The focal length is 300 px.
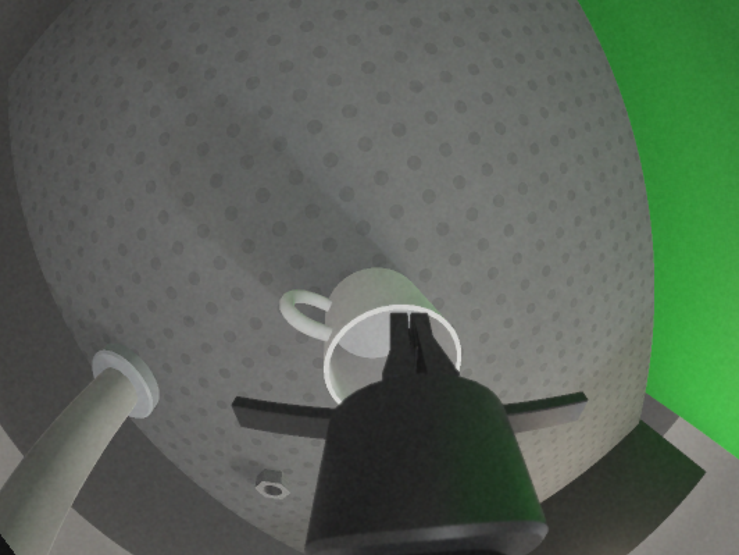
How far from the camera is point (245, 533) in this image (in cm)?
152.3

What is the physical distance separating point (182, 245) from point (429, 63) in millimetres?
268

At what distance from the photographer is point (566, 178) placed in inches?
9.81

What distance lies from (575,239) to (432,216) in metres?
0.176

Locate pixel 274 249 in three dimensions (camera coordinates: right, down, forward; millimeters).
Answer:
(-79, -22, 235)

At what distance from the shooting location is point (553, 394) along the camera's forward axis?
1.080 feet

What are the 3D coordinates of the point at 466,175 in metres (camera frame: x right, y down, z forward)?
(0.084, -0.088, 0.237)

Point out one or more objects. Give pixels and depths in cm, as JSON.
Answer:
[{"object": "mug", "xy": [368, 334], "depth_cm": 26.1}, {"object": "nut", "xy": [272, 479], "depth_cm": 28.9}]

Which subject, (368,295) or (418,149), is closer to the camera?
(368,295)

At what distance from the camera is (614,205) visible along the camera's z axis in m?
0.266

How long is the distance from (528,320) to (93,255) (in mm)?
466

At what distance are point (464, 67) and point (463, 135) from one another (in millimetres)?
68

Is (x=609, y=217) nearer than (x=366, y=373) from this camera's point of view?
No

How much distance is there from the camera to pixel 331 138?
21.7cm

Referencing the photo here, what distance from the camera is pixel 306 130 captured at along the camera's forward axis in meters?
0.212

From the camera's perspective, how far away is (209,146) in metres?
0.205

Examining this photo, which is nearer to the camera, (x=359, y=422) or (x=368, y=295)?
(x=359, y=422)

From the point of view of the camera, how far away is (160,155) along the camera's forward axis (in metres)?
0.199
